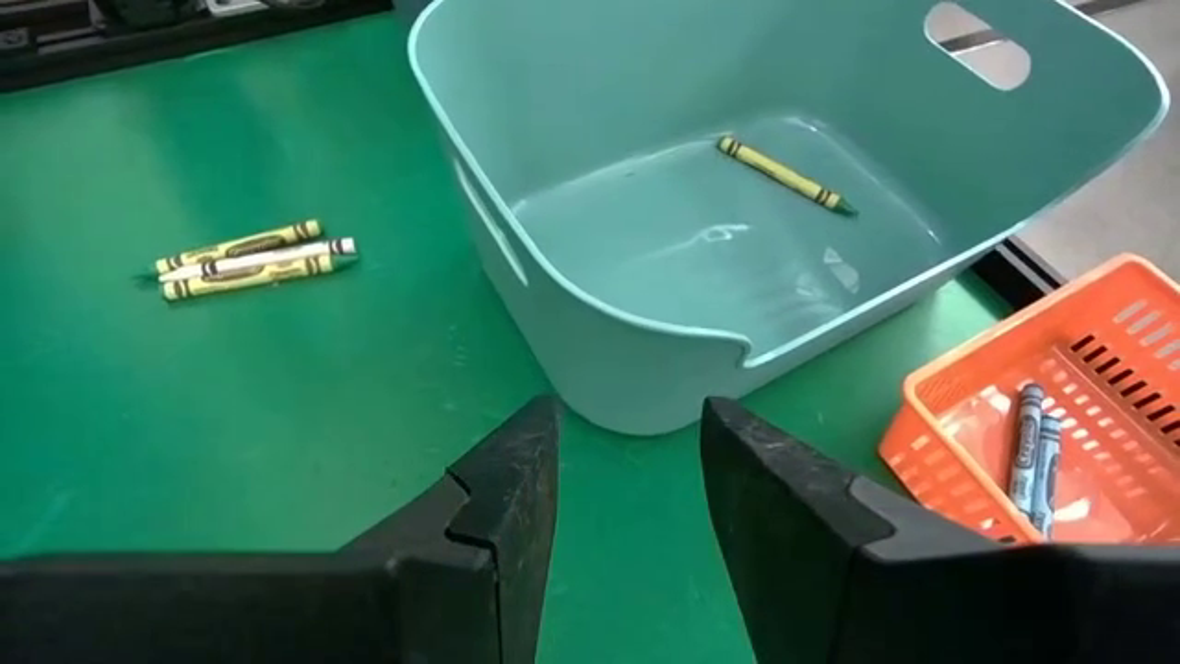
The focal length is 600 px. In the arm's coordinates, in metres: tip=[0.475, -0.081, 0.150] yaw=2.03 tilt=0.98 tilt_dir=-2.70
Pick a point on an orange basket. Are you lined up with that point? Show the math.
Orange basket: pixel (1088, 343)
Spot straight below the gripper: (605, 600)
Gap right in the picture ≈ 0.241 m
Gap up in the picture ≈ 0.116 m
Picture right, in the arm's axes = (cos(yaw), sin(yaw)) = (cos(2.03), sin(2.03)) = (-0.443, 0.896)
Picture up, in the arm's axes = (-sin(yaw), cos(yaw)) = (-0.896, -0.443)
Move = gap right × picture right + gap up × picture up = 0.241 × (-0.443, 0.896) + 0.116 × (-0.896, -0.443) = (-0.211, 0.165) m
New position = tip + move = (0.475, -0.081) + (-0.211, 0.165) = (0.264, 0.084) m
Distance to move = √((-0.211)² + 0.165²) = 0.268 m
Lined up (within 0.02 m)? 0.268 ≥ 0.02, so no
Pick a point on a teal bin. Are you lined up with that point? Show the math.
Teal bin: pixel (683, 277)
Spot straight below the gripper: (605, 600)
Gap right in the picture ≈ 0.043 m
Gap up in the picture ≈ 0.156 m
Picture right, in the arm's axes = (cos(yaw), sin(yaw)) = (cos(2.03), sin(2.03)) = (-0.443, 0.896)
Picture up, in the arm's axes = (-sin(yaw), cos(yaw)) = (-0.896, -0.443)
Move = gap right × picture right + gap up × picture up = 0.043 × (-0.443, 0.896) + 0.156 × (-0.896, -0.443) = (-0.159, -0.031) m
New position = tip + move = (0.475, -0.081) + (-0.159, -0.031) = (0.316, -0.112) m
Distance to move = √((-0.159)² + (-0.031)²) = 0.162 m
Lined up (within 0.02 m)? 0.162 ≥ 0.02, so no
